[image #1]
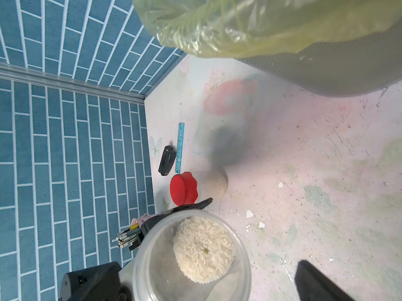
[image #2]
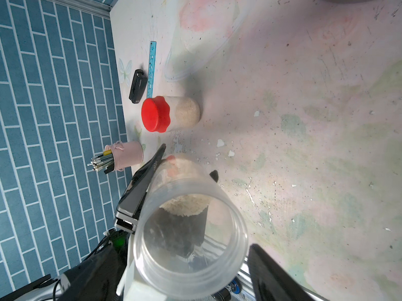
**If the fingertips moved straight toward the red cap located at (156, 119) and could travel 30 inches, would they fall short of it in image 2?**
no

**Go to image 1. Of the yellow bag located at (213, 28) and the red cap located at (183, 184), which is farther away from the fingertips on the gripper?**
red cap

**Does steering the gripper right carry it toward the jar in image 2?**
no

